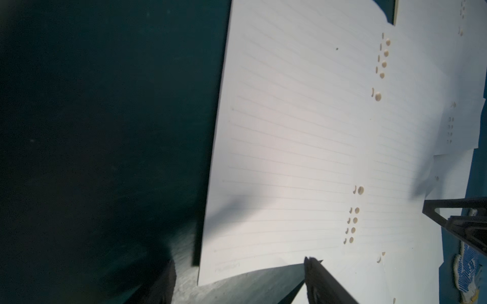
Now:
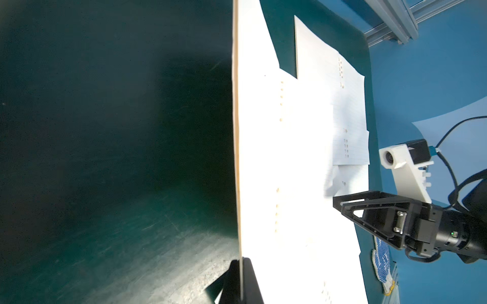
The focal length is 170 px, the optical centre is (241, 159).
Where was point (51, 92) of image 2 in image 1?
[90, 121]
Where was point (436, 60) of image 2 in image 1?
out of view
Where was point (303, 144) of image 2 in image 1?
[390, 139]
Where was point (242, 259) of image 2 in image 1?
moved
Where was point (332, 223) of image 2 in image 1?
[412, 233]
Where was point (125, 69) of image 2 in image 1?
[170, 73]
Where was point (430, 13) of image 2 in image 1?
out of view
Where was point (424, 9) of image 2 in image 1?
out of view
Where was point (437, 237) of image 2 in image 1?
out of view
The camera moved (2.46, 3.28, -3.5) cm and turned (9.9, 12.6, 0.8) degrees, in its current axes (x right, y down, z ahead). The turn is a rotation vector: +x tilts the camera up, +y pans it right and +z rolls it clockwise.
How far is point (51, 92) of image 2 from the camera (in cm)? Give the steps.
In image 1: (90, 121)
Lens distortion: small
Corrected for the turn = (90, 121) rotated by (-9.9, -12.6, -0.8) degrees = (11, 148)
Disparity in y = 148 - 92 = 56 px
Pixels from centre = 148 - 159 = -11 px
Depth = (focal length * move down - pixels from centre * move ahead) / disparity = (170 * 3.28 - (-11) * (-3.5)) / 56 = (557.6 - 38.5) / 56 = 519.1 / 56 = 9.3 cm
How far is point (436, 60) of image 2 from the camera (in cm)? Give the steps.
In image 1: out of view, so can't triangulate
Estimated depth: about 44.0 cm
